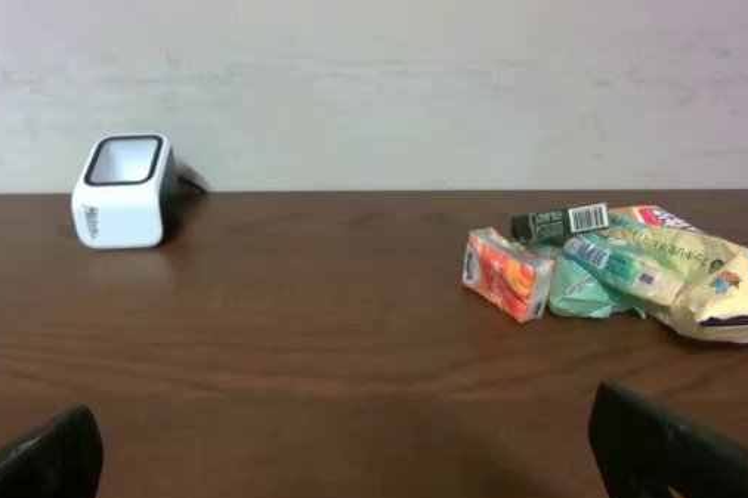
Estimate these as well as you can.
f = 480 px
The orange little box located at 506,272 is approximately 2.8 inches in width.
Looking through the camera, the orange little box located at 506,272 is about 14.5 inches away.
